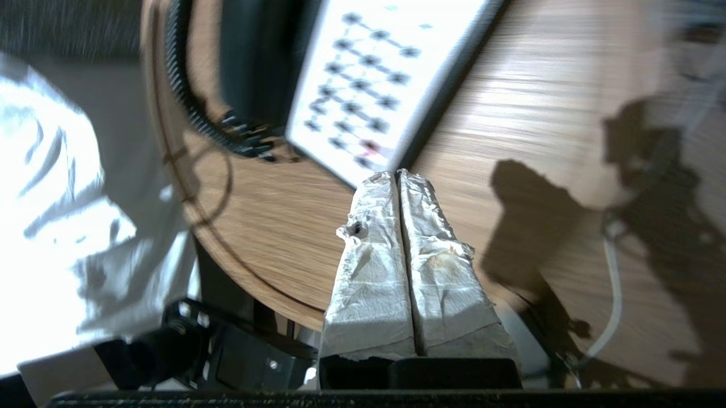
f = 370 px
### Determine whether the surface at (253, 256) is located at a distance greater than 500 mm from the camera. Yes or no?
No

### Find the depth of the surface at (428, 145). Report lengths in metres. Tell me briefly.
In this image, the depth of the surface at (428, 145) is roughly 0.25 m.

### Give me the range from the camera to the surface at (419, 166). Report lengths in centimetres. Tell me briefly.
In this image, the depth of the surface at (419, 166) is roughly 25 cm.

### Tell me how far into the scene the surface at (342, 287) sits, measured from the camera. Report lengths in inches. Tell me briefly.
From the viewpoint of this photo, the surface at (342, 287) is 3 in away.

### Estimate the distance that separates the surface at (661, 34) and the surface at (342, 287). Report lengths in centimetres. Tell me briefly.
A string stretched from the surface at (661, 34) to the surface at (342, 287) would measure 21 cm.

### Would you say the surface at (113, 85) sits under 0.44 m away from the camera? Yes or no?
No

